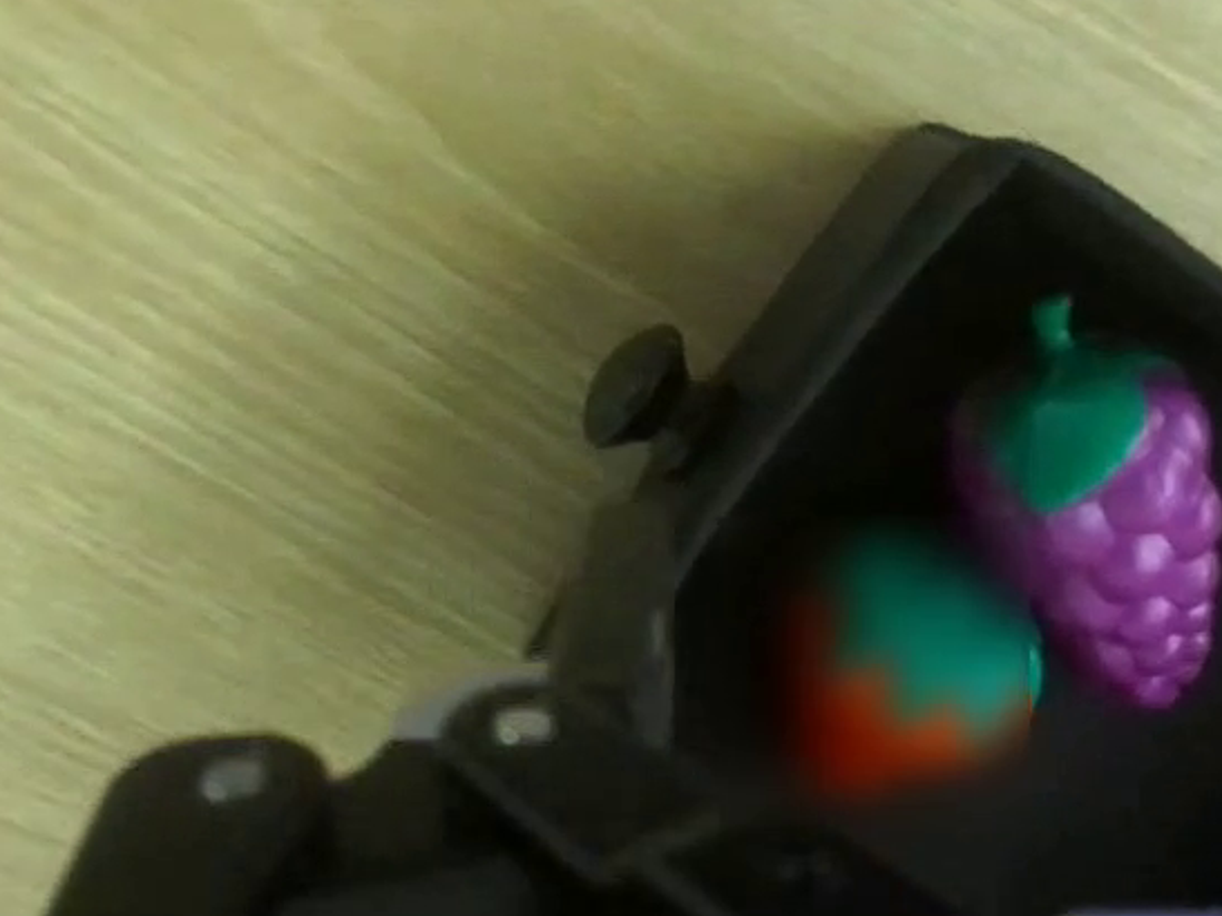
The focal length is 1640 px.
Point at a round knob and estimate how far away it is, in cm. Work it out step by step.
Position in the image: (644, 374)
Edges: (588, 440), (682, 345)
Apparent size = sqrt((682 - 588)^2 + (440 - 345)^2) = 134 px
Physical size: about 2.2 cm
Depth = focal length * physical size / apparent size = 1640 * 2.2 / 134 = 26.9 cm
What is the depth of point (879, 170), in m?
0.284
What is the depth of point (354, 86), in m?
0.293
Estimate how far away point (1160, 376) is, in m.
0.266
